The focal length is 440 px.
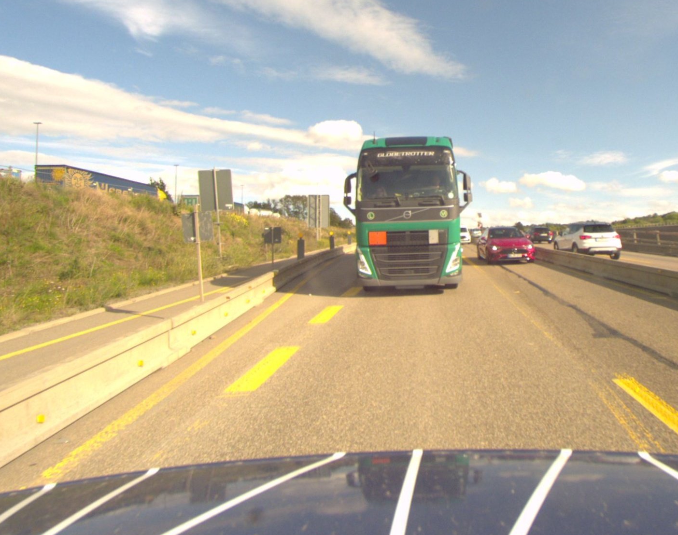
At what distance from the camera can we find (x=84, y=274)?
13.4m

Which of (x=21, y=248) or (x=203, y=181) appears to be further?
(x=203, y=181)

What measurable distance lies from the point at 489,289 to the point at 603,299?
2925 mm

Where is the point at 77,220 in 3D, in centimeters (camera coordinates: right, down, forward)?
(-962, -190, 1878)

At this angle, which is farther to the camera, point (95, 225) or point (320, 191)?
point (320, 191)

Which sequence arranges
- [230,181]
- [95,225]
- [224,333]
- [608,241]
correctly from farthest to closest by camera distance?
[95,225]
[230,181]
[608,241]
[224,333]

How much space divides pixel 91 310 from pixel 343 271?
30.1 ft

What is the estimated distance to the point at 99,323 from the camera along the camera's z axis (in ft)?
30.6

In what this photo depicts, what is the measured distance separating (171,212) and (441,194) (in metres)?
20.7

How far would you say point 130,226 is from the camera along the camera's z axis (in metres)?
22.0

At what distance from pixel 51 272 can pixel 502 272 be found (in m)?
13.4

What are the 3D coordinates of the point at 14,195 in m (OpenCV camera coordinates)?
(-10.92, -2.62, 17.45)

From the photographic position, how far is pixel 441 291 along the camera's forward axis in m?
11.1

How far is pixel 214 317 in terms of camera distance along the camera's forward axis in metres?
7.44

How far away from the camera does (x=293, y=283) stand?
14.4 m

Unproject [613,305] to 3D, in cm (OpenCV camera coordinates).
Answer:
(537, 76, 783)

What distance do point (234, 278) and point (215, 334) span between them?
9.28 m

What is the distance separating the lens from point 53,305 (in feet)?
32.1

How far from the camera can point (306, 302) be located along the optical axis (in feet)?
34.9

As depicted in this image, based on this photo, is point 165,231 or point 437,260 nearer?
point 437,260

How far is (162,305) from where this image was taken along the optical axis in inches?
443

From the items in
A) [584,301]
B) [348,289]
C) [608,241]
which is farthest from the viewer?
[608,241]

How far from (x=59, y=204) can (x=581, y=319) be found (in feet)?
62.3
